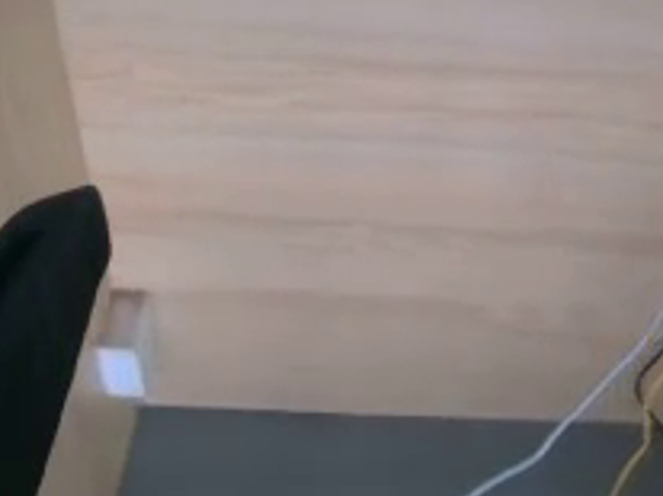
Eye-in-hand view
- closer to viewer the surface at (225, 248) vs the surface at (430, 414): surface at (225, 248)
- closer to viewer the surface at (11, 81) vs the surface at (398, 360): surface at (11, 81)
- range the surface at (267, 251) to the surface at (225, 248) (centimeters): 4
